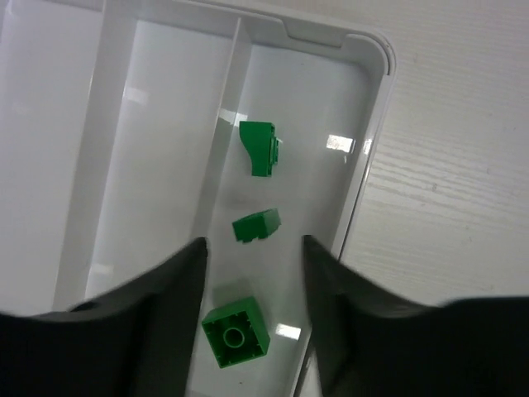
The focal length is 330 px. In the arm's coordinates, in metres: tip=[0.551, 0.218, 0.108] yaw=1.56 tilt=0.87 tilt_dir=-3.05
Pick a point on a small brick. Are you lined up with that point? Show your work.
Small brick: pixel (256, 225)
Where the gripper would land if it went straight down: (258, 239)
Offset right in the image ~ -0.001 m
Offset up in the image ~ 0.008 m
Image right, in the arm's axes = (cos(yaw), sin(yaw)) = (cos(1.56), sin(1.56)) = (0.011, 1.000)
Image up, in the arm's axes = (-sin(yaw), cos(yaw)) = (-1.000, 0.011)
Move = offset right * image right + offset up * image up = -0.001 * (0.011, 1.000) + 0.008 * (-1.000, 0.011) = (-0.008, -0.001) m
New position = tip + move = (0.551, 0.218) + (-0.008, -0.001) = (0.543, 0.217) m
Length of the move = sqrt((-0.008)**2 + (-0.001)**2) = 0.008 m
Lined up (within 0.02 m)? 0.008 < 0.02, so yes
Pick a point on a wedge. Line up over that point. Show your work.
Wedge: pixel (261, 149)
Where the gripper would land if it went straight down: (258, 239)
Offset right in the image ~ -0.003 m
Offset up in the image ~ 0.049 m
Image right, in the arm's axes = (cos(yaw), sin(yaw)) = (cos(1.56), sin(1.56)) = (0.011, 1.000)
Image up, in the arm's axes = (-sin(yaw), cos(yaw)) = (-1.000, 0.011)
Move = offset right * image right + offset up * image up = -0.003 * (0.011, 1.000) + 0.049 * (-1.000, 0.011) = (-0.049, -0.002) m
New position = tip + move = (0.551, 0.218) + (-0.049, -0.002) = (0.502, 0.216) m
Length of the move = sqrt((-0.049)**2 + (-0.002)**2) = 0.049 m
Already lined up (within 0.02 m)? 0.049 >= 0.02, so no
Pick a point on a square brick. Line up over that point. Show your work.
Square brick: pixel (235, 335)
Where the gripper would land if it went straight down: (258, 239)
Offset right in the image ~ -0.020 m
Offset up in the image ~ -0.063 m
Image right, in the arm's axes = (cos(yaw), sin(yaw)) = (cos(1.56), sin(1.56)) = (0.011, 1.000)
Image up, in the arm's axes = (-sin(yaw), cos(yaw)) = (-1.000, 0.011)
Move = offset right * image right + offset up * image up = -0.020 * (0.011, 1.000) + (-0.063) * (-1.000, 0.011) = (0.063, -0.021) m
New position = tip + move = (0.551, 0.218) + (0.063, -0.021) = (0.614, 0.197) m
Length of the move = sqrt(0.063**2 + (-0.021)**2) = 0.066 m
Already lined up (within 0.02 m)? 0.066 >= 0.02, so no
